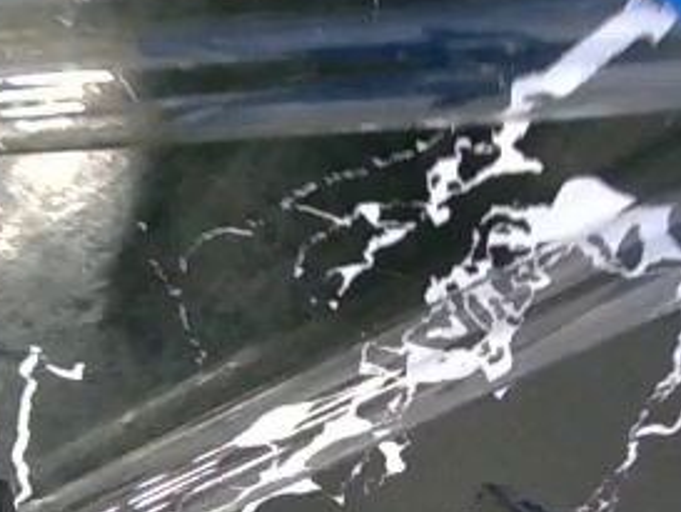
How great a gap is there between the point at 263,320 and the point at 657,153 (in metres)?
0.070

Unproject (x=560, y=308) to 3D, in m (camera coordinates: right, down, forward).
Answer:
(0.037, 0.009, 0.172)

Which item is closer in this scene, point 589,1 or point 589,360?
point 589,1

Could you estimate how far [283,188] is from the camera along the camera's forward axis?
0.164 meters

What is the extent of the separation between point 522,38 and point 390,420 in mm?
71

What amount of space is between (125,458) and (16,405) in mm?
23

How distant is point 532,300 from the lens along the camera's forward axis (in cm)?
17.2

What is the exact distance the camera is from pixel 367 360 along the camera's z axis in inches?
6.94

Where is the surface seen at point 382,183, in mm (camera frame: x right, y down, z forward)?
(7, -11, 164)

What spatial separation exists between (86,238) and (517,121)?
0.242ft

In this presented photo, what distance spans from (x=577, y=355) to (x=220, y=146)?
2.85 inches

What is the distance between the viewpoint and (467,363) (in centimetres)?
17.6

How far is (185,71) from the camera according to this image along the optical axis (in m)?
0.156

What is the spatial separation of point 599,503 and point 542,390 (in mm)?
28

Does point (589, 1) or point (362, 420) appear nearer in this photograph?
point (589, 1)

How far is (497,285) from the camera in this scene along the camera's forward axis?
0.170 m

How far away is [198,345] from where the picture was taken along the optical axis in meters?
0.175

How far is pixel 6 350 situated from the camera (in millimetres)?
176

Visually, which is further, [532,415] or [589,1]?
[532,415]

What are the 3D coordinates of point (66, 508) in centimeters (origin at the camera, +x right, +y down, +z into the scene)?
(-5.5, 5.1, 19.0)

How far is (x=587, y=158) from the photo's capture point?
162 millimetres
